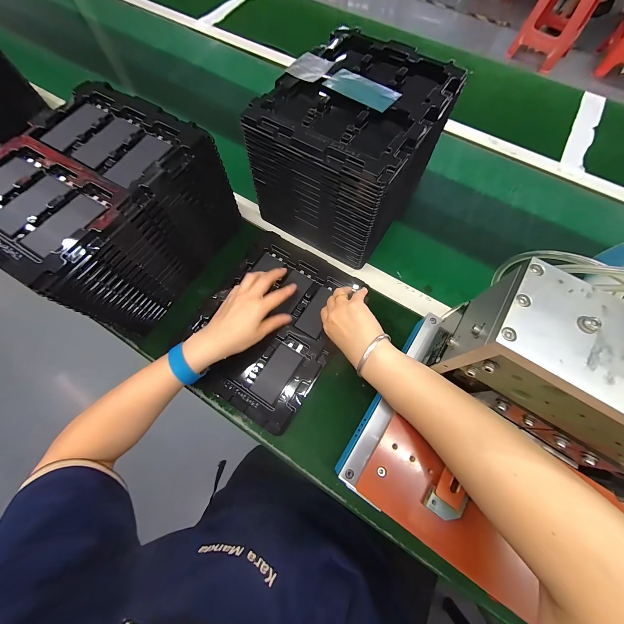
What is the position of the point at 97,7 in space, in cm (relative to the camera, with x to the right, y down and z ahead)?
(-67.5, -96.1, 83.5)

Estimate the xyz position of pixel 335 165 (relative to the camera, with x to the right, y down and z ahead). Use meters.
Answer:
(0.029, -0.178, 0.322)

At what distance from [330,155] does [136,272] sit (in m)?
0.29

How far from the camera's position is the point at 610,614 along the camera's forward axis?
5.75 inches

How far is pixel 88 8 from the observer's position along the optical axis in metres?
0.88

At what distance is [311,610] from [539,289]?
294mm

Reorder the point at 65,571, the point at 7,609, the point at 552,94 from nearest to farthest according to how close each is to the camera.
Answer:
the point at 7,609 → the point at 65,571 → the point at 552,94

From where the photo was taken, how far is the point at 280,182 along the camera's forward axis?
0.40 meters

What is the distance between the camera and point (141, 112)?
1.185 feet

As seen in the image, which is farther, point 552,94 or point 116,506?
point 552,94

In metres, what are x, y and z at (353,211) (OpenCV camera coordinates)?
(0.057, -0.139, 0.367)

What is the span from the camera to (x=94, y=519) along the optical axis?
0.778 feet

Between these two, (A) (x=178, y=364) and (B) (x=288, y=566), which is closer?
(B) (x=288, y=566)

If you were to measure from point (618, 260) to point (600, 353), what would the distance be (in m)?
0.27

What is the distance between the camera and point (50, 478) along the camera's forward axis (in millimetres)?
275

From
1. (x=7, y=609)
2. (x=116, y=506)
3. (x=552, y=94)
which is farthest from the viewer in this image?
(x=552, y=94)

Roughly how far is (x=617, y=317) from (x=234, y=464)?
0.61m

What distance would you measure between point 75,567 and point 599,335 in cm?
40.7

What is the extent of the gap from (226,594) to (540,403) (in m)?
0.28

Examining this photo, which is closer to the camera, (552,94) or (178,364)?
(178,364)

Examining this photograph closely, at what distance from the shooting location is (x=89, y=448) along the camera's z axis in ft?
0.99

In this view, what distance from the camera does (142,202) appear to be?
317mm

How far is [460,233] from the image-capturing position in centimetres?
48.4
